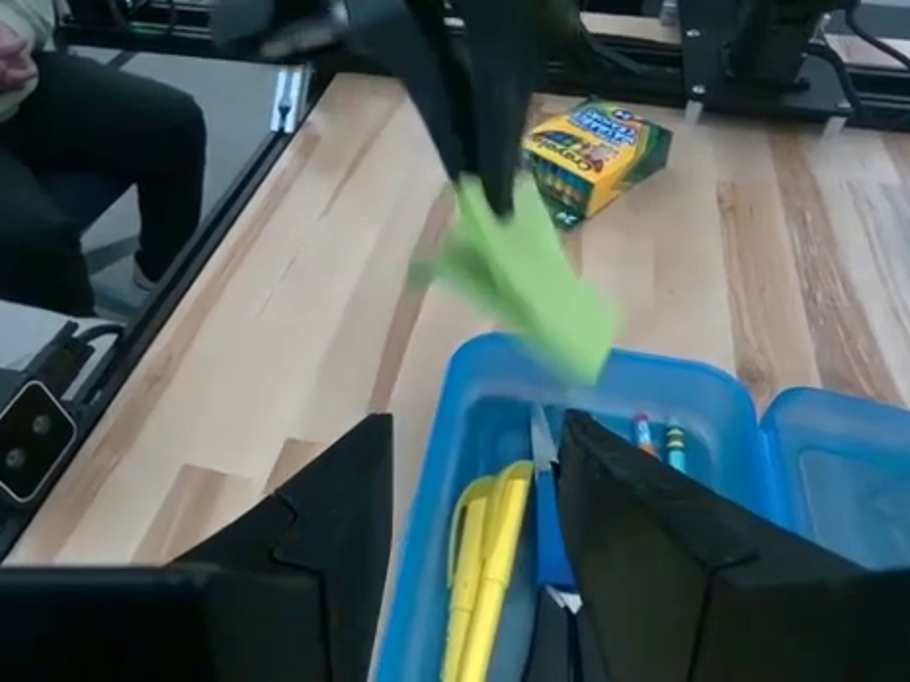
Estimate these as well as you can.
Distance of the crayon box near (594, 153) from the gripper fingertips? Use centimeters. Roughly is fine. Answer in a sentence.
Answer: It's 37 centimeters.
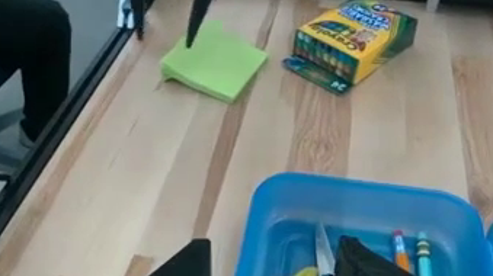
Distance of the yellow-green crayon box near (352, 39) from the gripper fingertips? Use centimeters. Roughly is fine. Answer in a sentence.
Answer: It's 36 centimeters.
